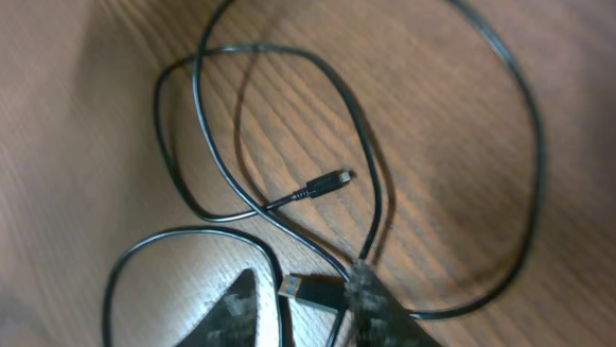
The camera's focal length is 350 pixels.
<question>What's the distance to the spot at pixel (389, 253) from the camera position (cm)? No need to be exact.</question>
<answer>20 cm</answer>
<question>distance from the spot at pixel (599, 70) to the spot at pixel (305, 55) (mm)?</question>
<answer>169 mm</answer>
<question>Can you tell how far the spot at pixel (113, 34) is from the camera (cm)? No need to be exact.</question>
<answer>28 cm</answer>
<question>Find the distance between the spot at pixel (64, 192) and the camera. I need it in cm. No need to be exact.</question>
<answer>26 cm</answer>
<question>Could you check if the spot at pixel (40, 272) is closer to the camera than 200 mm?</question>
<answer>No</answer>
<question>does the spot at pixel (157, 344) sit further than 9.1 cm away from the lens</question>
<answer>Yes</answer>
